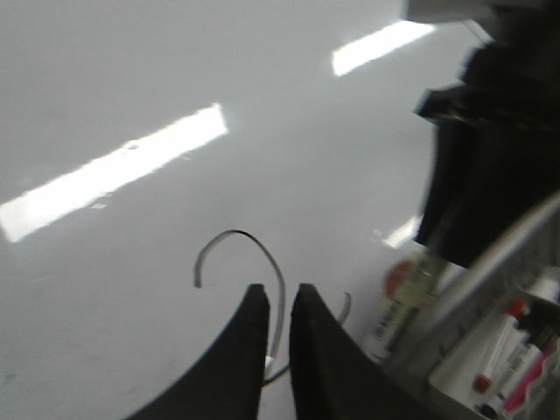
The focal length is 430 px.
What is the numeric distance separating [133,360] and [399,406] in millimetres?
240

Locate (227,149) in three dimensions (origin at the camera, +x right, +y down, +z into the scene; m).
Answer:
(-0.045, -0.037, 0.362)

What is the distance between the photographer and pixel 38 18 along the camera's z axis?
1.199 ft

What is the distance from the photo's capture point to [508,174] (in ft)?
0.655

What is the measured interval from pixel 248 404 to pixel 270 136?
1.042ft

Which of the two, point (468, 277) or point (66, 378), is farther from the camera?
point (468, 277)

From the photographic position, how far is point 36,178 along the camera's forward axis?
30.4 cm

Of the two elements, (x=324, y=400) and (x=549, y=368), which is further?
(x=549, y=368)

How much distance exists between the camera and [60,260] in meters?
0.284

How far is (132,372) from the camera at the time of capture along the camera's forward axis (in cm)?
26.3

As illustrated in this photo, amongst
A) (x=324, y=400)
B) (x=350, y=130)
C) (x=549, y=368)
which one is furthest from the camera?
(x=549, y=368)

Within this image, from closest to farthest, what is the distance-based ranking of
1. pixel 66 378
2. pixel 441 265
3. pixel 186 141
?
pixel 441 265 < pixel 66 378 < pixel 186 141

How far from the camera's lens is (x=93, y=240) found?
29.6 cm

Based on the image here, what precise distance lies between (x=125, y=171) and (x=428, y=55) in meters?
0.375

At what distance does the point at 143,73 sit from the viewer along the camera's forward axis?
1.227ft

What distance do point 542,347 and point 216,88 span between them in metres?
0.445

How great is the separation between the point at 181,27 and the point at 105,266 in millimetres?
241

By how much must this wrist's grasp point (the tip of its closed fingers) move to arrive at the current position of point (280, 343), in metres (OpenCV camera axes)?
(0.000, 0.071, 0.181)

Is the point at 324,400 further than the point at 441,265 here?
No

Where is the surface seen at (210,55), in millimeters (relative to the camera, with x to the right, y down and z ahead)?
(-66, -129, 407)

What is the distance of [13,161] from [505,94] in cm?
31.0

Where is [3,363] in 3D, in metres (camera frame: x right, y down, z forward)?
(-0.159, 0.098, 0.249)

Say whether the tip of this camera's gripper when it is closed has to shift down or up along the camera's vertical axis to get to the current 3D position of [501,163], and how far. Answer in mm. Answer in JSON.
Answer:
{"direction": "up", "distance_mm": 47}

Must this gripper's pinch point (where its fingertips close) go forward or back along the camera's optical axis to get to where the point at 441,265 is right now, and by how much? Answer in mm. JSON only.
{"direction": "forward", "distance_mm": 109}

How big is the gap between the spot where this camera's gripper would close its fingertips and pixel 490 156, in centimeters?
14.3

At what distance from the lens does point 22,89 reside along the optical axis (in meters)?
0.332

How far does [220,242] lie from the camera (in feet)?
1.052
